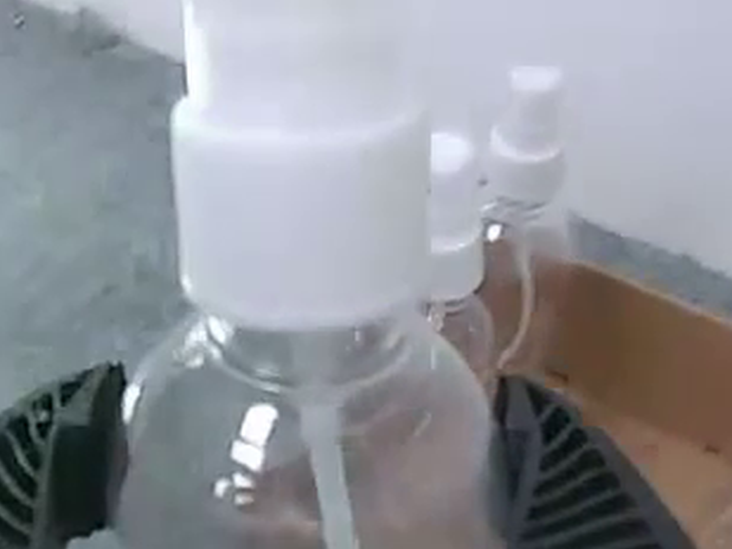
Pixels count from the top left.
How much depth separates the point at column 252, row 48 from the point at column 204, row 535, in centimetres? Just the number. 2.1
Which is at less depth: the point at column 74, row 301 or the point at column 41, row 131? point at column 74, row 301
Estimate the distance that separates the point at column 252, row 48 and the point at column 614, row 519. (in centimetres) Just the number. 5.5
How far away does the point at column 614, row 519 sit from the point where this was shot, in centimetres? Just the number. 10.3
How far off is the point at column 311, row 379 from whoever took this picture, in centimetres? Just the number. 9.9
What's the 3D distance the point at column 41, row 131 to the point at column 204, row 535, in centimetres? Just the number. 45.0
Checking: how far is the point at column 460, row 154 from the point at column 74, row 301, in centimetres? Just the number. 21.7
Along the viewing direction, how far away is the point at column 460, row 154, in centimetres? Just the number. 26.5
